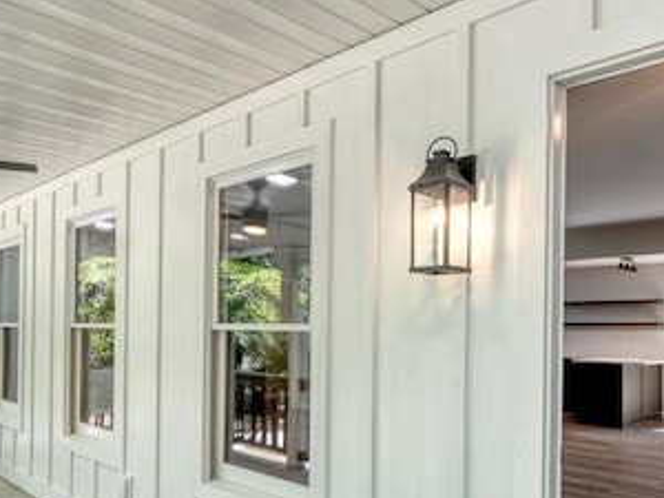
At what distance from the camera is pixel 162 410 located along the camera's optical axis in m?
3.66

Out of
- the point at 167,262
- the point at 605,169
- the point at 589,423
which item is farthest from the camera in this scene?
the point at 589,423

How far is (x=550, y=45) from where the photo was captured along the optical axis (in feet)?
7.12

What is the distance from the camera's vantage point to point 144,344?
12.7 ft

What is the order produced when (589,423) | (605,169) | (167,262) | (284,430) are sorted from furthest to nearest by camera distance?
(589,423)
(605,169)
(167,262)
(284,430)

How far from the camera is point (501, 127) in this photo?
2281mm

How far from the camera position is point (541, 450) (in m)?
2.01

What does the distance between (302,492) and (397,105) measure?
5.87 feet

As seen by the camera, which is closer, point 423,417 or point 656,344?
point 423,417

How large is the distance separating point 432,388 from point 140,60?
196 centimetres

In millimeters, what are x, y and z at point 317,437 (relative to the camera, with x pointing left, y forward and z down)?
(67, 2747, 836)

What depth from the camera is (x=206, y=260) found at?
3476 millimetres

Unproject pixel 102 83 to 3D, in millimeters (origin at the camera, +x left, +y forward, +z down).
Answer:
(1132, 3258, -797)

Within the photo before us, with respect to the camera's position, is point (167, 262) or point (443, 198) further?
point (167, 262)

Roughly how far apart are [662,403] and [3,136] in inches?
390

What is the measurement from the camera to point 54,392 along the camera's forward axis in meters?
4.81

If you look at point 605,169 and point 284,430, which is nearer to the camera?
point 284,430

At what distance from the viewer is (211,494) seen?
10.6 ft

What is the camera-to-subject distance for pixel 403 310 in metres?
2.51

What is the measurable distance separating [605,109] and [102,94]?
2720 millimetres

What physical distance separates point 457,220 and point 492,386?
1.96ft

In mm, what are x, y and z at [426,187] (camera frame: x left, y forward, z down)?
(-323, 2283, -203)

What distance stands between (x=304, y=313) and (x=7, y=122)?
7.34ft
